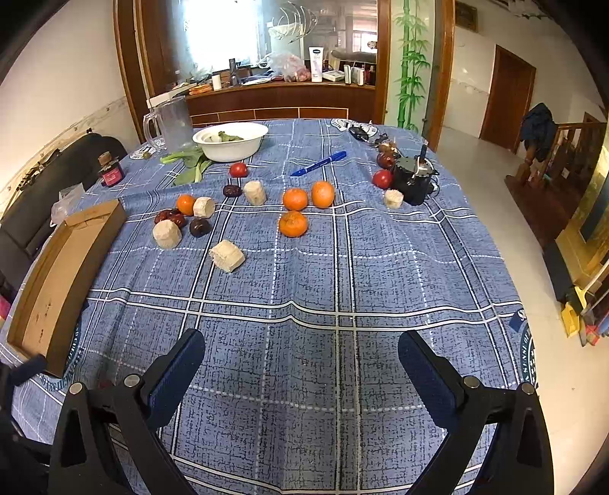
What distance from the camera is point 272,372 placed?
0.174 meters

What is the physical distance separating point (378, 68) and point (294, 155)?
0.661m

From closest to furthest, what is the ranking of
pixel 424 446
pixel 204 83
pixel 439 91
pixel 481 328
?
pixel 424 446 → pixel 481 328 → pixel 439 91 → pixel 204 83

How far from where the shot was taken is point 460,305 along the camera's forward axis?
19.5 centimetres

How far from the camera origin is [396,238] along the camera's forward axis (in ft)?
0.817

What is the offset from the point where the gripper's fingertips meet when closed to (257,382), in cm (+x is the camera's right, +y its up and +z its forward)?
(-3.6, -6.1, 4.1)

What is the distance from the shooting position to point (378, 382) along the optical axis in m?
0.164

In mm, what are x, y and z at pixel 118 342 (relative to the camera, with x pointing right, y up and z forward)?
(-198, -87, 187)

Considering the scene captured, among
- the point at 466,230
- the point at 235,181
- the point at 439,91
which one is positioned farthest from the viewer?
the point at 439,91

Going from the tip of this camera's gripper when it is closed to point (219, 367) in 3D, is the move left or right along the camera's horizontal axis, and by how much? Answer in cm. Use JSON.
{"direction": "left", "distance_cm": 7.1}

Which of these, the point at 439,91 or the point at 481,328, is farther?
the point at 439,91

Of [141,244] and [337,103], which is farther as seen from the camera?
[337,103]

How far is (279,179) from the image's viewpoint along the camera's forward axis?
34.2 cm

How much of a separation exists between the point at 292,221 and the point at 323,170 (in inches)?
6.67

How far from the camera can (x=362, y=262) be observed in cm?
24.8

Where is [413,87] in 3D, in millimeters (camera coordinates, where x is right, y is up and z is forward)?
(497, 778, 727)

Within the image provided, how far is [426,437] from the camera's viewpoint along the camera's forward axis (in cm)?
12.6

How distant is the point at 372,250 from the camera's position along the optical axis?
0.844ft

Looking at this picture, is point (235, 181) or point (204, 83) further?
point (204, 83)

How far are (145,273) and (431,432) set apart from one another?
34.5cm

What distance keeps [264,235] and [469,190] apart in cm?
225.8

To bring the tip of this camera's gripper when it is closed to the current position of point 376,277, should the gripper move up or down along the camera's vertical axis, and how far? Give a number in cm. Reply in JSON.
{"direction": "up", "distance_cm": 2.1}

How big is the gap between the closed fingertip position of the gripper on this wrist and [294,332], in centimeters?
7.3

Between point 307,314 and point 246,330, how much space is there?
5.7 centimetres

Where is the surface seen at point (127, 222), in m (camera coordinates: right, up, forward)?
(-0.303, 0.071, 0.322)

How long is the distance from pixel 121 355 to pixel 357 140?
1.854 ft

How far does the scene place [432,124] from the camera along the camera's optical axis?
74.3 centimetres
